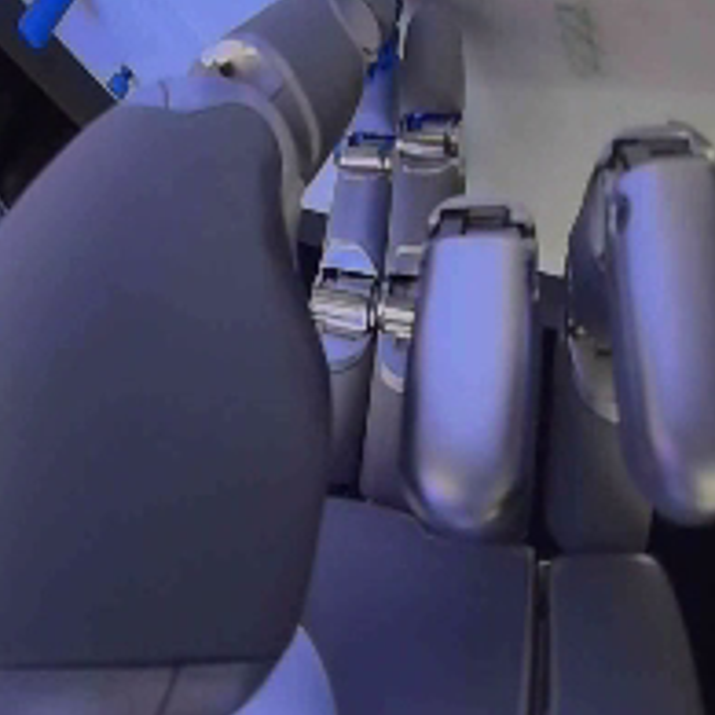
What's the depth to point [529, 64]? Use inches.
~4.9 inches
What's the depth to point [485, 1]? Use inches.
~4.5 inches
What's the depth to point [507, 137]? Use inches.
~6.2 inches
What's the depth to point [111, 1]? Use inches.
~7.4 inches
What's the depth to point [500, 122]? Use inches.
~6.0 inches
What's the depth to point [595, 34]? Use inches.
~4.1 inches
